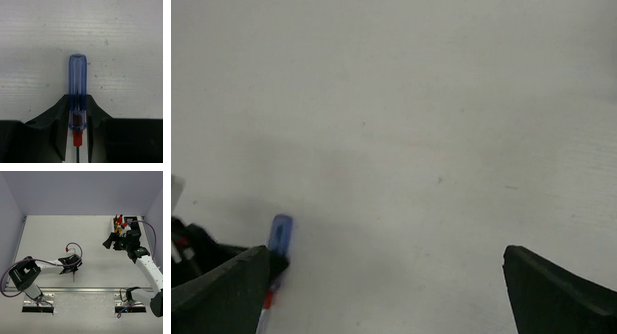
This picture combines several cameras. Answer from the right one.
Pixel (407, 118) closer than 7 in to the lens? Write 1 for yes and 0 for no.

0

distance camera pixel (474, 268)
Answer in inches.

Approx. 13.0 in

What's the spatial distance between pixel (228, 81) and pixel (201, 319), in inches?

Approx. 18.4 in

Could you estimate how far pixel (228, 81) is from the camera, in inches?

Approx. 20.0 in

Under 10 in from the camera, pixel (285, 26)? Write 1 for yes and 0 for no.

0

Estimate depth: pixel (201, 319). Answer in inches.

Approx. 3.7 in

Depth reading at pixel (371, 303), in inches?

Approx. 14.5 in

